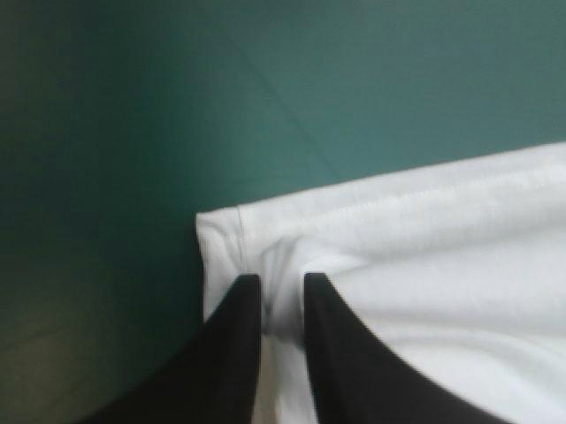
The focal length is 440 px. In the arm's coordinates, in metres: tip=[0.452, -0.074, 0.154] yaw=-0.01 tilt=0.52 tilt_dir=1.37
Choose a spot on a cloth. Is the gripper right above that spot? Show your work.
Cloth: pixel (445, 255)
Where the gripper would land: (264, 284)
Offset right in the image: about 0.070 m
Offset up in the image: about 0.012 m
Image right, in the arm's axes = (cos(yaw), sin(yaw)) = (cos(-0.01), sin(-0.01)) = (1.000, -0.010)
Image up, in the arm's axes = (-sin(yaw), cos(yaw)) = (0.010, 1.000)
Move = offset right * image right + offset up * image up = 0.070 * (1.000, -0.010) + 0.012 * (0.010, 1.000) = (0.070, 0.011) m
Goal = tip + move = (0.452, -0.074) + (0.070, 0.011) = (0.522, -0.063) m
Length of the move = sqrt(0.070^2 + 0.011^2) = 0.071 m
Lined up (within 0.02 m)? 0.071 >= 0.02, so no
